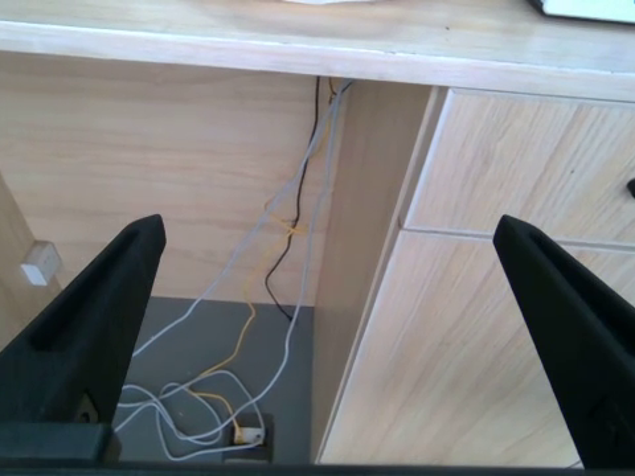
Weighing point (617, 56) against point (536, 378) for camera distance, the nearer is point (617, 56).
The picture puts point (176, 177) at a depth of 100.4 cm.
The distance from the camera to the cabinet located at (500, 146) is 29.5 cm.
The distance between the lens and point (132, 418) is 108.7 cm.
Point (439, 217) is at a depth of 34.4 cm.
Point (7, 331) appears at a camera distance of 105.5 cm.
